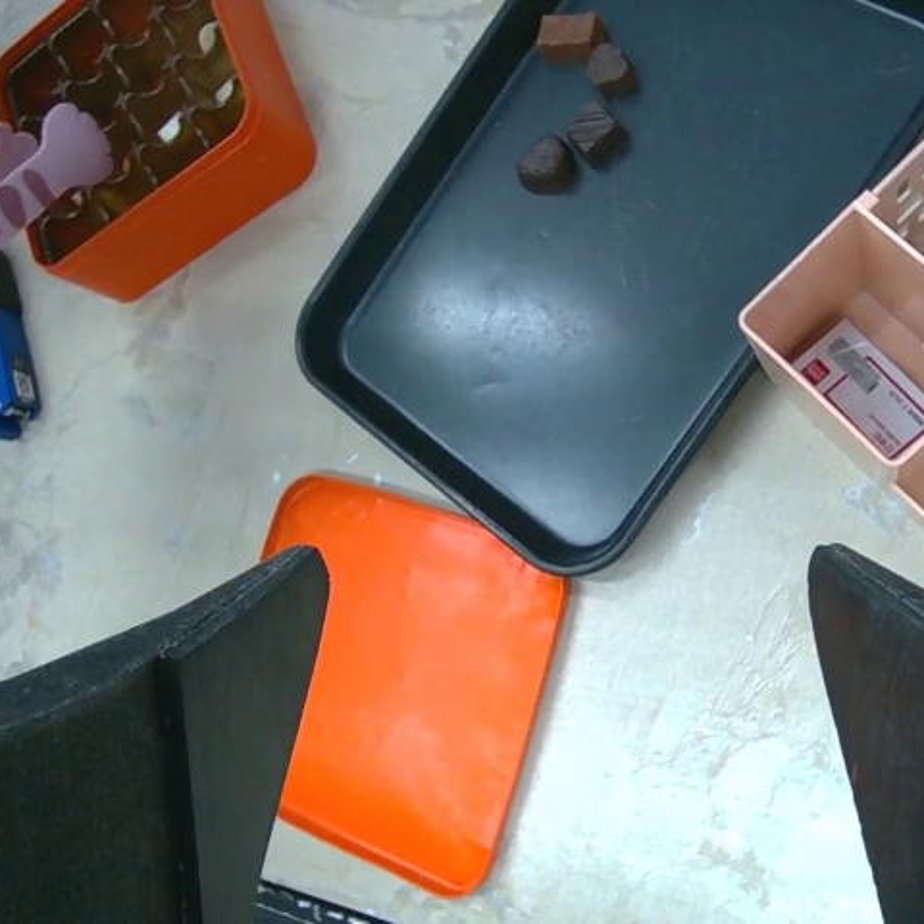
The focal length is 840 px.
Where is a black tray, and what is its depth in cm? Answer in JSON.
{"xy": [520, 337], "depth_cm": 45.9}
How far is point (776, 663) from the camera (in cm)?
38.8
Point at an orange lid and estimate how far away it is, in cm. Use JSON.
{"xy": [441, 615], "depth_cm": 44.8}
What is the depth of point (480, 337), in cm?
46.8
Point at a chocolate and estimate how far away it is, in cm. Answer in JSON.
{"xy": [543, 162], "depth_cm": 45.2}
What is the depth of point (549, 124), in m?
0.473
